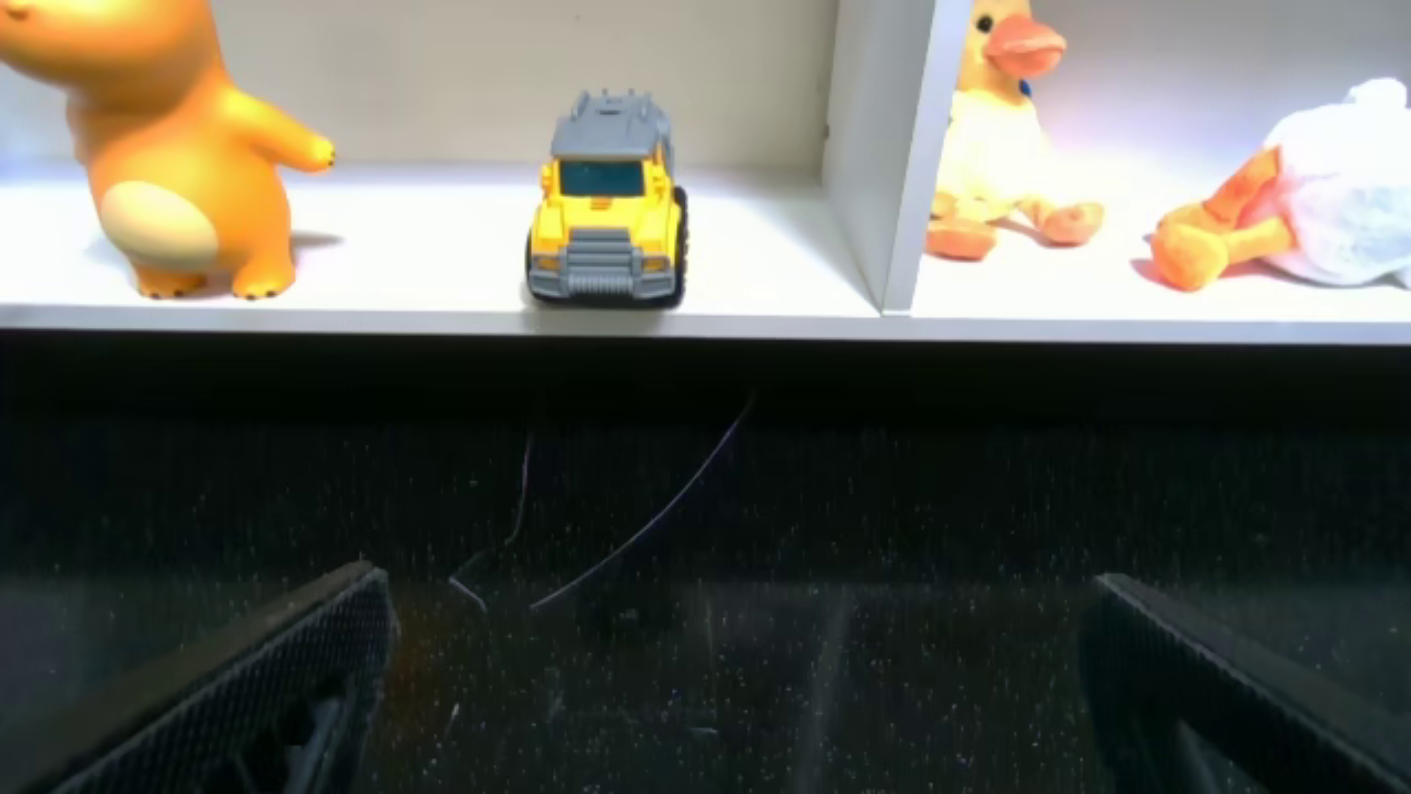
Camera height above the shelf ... 6 inches
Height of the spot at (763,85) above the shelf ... 2 inches
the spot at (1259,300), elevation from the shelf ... 0 inches
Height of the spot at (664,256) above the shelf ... 1 inch
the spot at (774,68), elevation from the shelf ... 2 inches
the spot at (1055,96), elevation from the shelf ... 2 inches
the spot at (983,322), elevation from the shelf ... 0 inches
